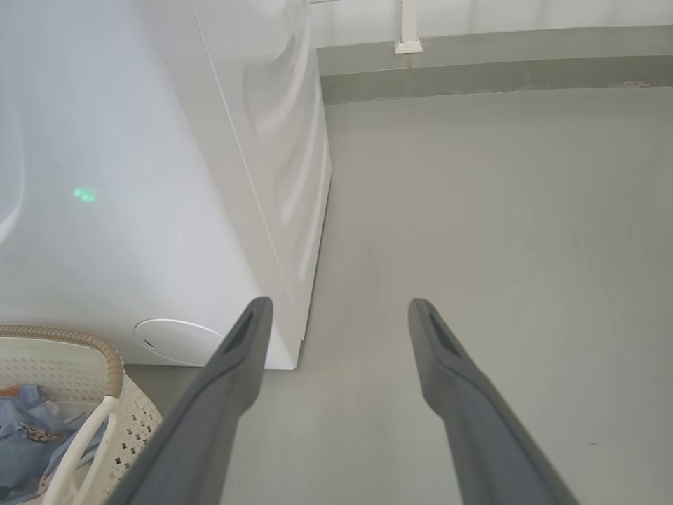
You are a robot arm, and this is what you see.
| farther target (the washer near column 162, row 176, the surface at column 12, row 429) | The surface at column 12, row 429 |
| the surface at column 235, row 136 depth | 232 mm |
| depth diff the surface at column 275, row 247 - the surface at column 8, row 70 | 145 mm |
